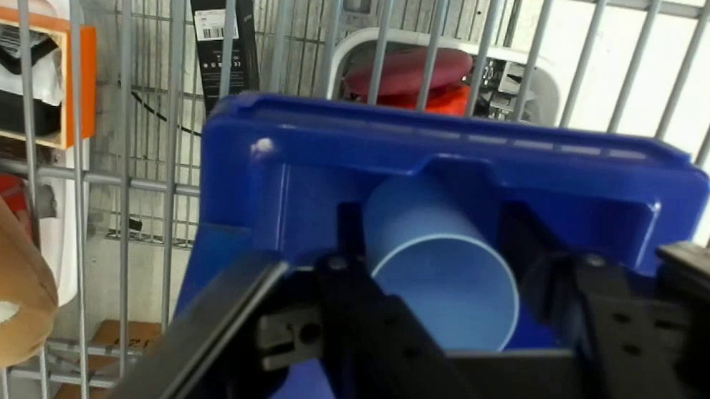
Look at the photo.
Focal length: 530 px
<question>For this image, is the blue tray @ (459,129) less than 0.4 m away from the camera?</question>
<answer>Yep.</answer>
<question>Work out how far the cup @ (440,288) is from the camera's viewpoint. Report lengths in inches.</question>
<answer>It's roughly 7 in from the lens.</answer>
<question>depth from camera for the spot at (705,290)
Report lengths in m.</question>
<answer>I'd estimate 0.11 m.</answer>
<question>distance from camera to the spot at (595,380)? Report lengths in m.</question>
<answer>Its depth is about 0.08 m.</answer>
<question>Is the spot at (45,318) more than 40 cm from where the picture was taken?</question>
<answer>Nope.</answer>
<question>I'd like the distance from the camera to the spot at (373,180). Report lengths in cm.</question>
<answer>It's roughly 18 cm from the lens.</answer>
